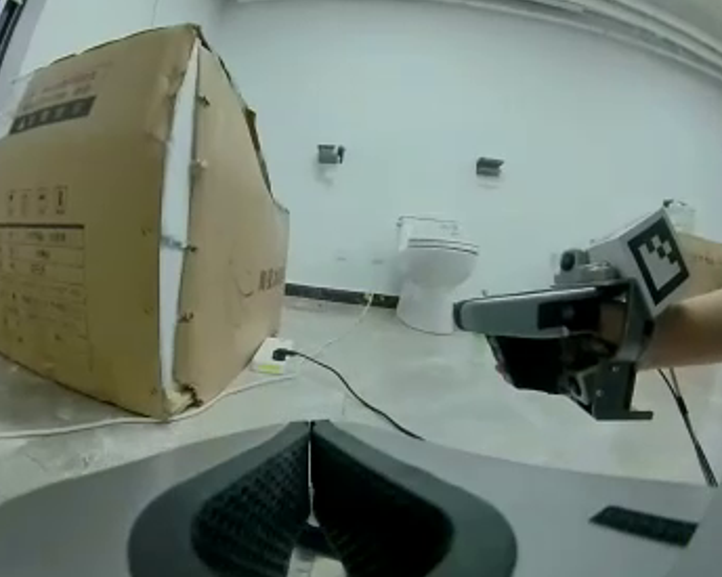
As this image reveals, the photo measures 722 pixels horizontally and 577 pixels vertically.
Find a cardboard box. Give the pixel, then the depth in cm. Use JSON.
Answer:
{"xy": [124, 231], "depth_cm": 37.5}

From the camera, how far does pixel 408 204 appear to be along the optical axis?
2.22 metres

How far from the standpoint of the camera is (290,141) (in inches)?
85.84

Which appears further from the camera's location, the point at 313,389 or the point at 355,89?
the point at 355,89

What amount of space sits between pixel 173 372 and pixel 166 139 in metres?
0.38

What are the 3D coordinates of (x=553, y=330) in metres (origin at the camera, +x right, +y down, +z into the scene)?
(0.145, 0.032, 0.228)

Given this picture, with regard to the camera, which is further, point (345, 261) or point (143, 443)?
point (345, 261)

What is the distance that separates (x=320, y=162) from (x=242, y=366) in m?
1.81

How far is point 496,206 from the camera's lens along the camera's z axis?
2211mm

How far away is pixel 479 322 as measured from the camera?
0.823 feet

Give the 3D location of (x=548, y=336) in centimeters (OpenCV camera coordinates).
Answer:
(14.3, 3.7, 23.0)

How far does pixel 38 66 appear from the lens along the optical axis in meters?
0.74

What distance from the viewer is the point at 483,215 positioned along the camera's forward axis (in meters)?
2.22

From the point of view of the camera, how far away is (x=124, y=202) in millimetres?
369

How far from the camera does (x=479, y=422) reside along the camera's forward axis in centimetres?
65.2

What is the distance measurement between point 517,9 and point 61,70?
315.3cm

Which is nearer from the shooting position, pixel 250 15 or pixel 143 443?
pixel 143 443

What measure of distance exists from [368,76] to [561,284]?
2.45m
